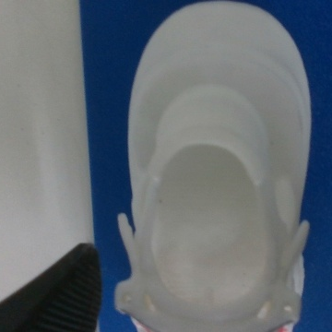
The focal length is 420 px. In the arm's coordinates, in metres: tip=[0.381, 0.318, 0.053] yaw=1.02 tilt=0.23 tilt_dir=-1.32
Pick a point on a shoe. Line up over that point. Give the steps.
Shoe: at (219, 166)
Where the gripper would land: (231, 210)
Offset right in the picture ≈ -0.005 m
Offset up in the picture ≈ 0.017 m
Picture right, in the arm's axes = (cos(yaw), sin(yaw)) = (cos(1.02), sin(1.02)) = (0.523, 0.852)
Picture up, in the arm's axes = (-sin(yaw), cos(yaw)) = (-0.852, 0.523)
Move = offset right * picture right + offset up * picture up = -0.005 * (0.523, 0.852) + 0.017 * (-0.852, 0.523) = (-0.017, 0.005) m
Target = tip + move = (0.381, 0.318) + (-0.017, 0.005) = (0.364, 0.323) m
Length of the move = sqrt((-0.017)^2 + 0.005^2) = 0.018 m
Lined up to begin with (within 0.02 m)? 0.018 < 0.02, so yes
